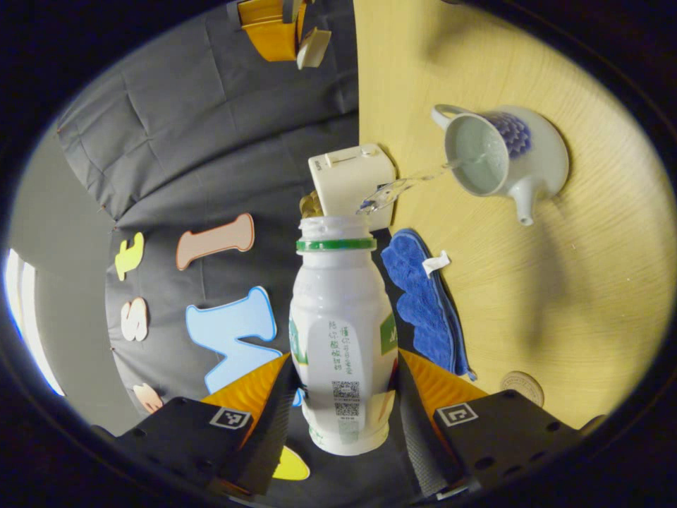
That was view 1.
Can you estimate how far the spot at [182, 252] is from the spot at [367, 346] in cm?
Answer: 74.6 cm
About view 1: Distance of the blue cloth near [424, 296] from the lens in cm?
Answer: 35.2 cm
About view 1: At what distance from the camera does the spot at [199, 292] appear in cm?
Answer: 56.4 cm
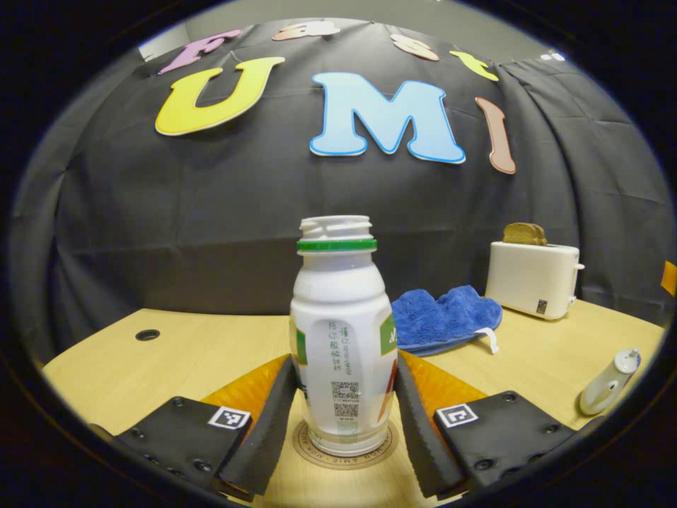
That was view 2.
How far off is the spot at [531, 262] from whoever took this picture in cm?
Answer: 34.0 cm
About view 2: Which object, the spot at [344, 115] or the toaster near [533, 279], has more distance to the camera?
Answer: the spot at [344, 115]
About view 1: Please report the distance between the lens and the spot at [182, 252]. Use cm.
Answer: 61.4 cm
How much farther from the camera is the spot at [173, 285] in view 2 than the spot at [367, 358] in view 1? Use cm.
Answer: 32.2 cm
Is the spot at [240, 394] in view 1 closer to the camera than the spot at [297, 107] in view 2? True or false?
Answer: true
